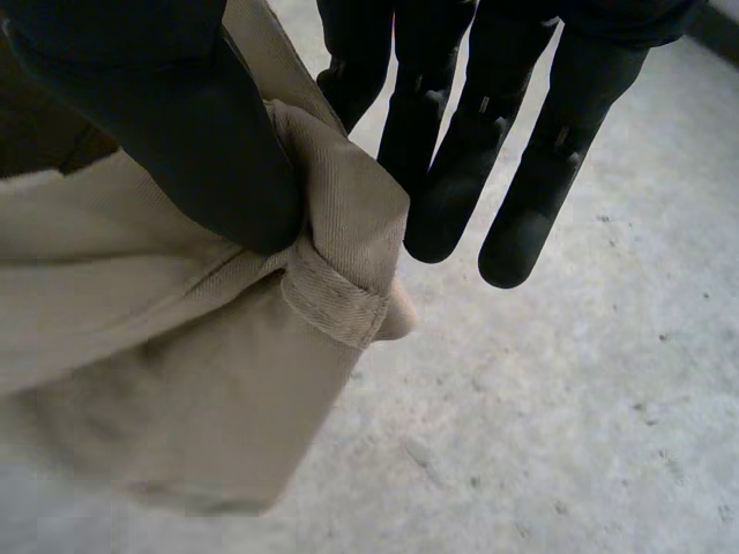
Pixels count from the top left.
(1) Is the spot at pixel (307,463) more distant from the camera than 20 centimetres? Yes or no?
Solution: Yes.
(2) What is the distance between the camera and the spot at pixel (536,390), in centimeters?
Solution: 59.3 centimetres.
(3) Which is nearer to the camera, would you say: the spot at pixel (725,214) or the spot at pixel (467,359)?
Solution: The spot at pixel (467,359).
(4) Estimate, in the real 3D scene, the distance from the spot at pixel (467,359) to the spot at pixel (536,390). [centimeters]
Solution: 10.0 centimetres.
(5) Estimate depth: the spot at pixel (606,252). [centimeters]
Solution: 72.2 centimetres.
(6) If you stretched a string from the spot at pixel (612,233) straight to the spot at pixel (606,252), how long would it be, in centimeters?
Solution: 4.2 centimetres.
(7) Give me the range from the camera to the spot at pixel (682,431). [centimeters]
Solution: 60.7 centimetres.
